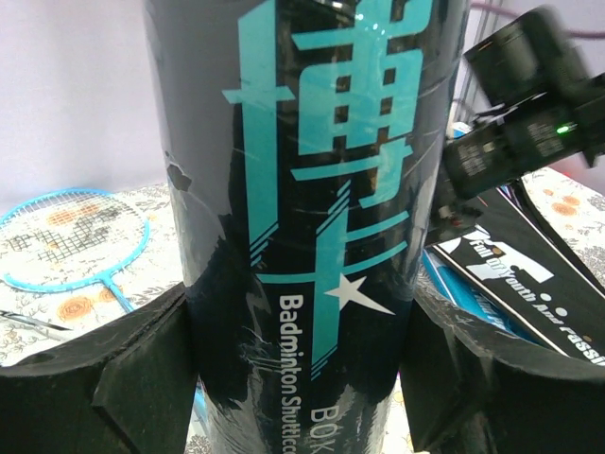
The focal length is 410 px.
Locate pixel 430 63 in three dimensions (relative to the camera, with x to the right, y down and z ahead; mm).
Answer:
(21, -27, 68)

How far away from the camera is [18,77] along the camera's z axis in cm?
55.3

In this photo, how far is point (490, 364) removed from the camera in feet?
0.23

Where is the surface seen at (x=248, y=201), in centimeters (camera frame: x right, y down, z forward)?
(-1.0, -0.4, 7.2)

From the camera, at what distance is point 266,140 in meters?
0.07

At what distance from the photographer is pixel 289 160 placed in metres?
0.07

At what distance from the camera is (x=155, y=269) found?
538 millimetres

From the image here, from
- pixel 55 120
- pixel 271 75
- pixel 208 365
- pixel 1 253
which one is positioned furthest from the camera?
pixel 55 120

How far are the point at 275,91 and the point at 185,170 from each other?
0.081ft

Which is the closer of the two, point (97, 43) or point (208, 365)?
point (208, 365)

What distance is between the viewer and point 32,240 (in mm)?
572

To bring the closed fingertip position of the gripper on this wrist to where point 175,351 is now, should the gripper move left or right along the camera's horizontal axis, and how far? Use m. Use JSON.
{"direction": "left", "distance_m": 0.032}

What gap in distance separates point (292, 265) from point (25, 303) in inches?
20.84

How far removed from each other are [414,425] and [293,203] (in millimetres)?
81

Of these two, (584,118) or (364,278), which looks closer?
(364,278)

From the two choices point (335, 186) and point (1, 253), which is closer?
point (335, 186)

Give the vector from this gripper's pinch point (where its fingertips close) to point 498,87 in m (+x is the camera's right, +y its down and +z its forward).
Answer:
(0.151, -0.129, 0.162)

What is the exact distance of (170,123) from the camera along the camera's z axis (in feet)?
0.24

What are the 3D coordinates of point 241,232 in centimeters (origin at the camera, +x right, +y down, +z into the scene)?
(-1.1, 0.1, 7.5)

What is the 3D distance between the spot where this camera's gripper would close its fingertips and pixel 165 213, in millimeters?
535

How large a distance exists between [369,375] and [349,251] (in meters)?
0.04

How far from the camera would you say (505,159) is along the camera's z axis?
33.0 centimetres

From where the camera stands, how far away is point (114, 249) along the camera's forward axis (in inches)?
22.23

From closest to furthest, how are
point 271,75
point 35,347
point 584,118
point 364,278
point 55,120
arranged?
point 271,75, point 364,278, point 584,118, point 35,347, point 55,120

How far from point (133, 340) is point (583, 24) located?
0.91 metres

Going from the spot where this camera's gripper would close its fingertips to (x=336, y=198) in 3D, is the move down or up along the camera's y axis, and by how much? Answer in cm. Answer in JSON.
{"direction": "up", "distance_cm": 2.5}

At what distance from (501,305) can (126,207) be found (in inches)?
21.73
